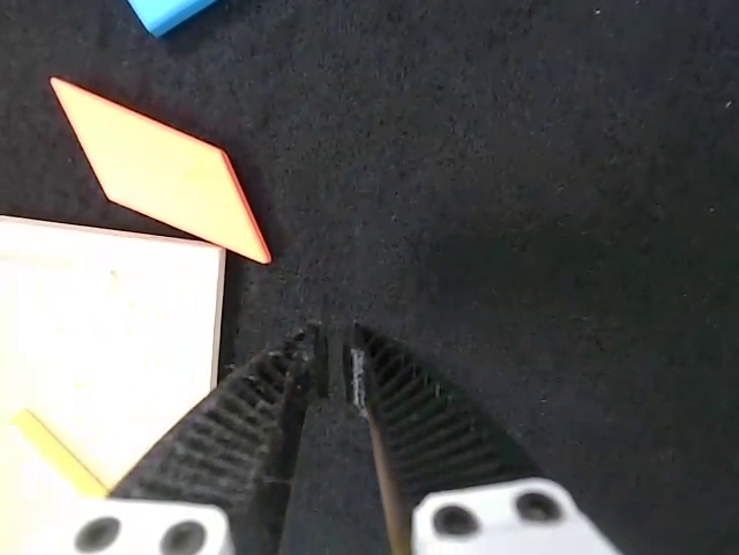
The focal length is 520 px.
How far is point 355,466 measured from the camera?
0.18 meters

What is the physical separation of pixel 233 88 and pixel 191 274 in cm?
5.7

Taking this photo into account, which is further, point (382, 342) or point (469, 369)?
point (469, 369)

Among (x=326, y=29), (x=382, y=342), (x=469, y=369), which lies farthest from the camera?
(x=469, y=369)

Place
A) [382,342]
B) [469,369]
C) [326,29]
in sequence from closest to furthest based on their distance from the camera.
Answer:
[382,342] → [326,29] → [469,369]

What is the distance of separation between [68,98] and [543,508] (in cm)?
15.7

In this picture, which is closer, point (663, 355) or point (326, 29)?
point (326, 29)

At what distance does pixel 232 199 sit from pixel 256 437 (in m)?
0.08

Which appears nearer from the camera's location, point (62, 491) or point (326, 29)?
point (326, 29)

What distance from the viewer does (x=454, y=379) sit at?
6.81 inches

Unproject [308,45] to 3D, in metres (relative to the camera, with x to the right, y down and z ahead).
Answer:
(-0.016, -0.064, 0.152)

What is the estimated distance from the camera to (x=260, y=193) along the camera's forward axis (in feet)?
0.52

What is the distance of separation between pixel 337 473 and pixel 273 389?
85mm

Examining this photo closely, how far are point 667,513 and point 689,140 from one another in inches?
5.03

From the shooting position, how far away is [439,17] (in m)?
0.15

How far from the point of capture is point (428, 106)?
0.16 metres

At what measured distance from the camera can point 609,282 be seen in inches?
6.59

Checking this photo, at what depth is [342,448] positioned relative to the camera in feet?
0.58

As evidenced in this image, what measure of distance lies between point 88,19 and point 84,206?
2.08 inches

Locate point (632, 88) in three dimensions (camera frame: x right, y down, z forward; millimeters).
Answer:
(80, -54, 156)

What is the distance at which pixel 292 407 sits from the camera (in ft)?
0.35

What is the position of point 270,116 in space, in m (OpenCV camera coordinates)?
(-0.027, -0.045, 0.155)

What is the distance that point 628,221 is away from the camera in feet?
0.54
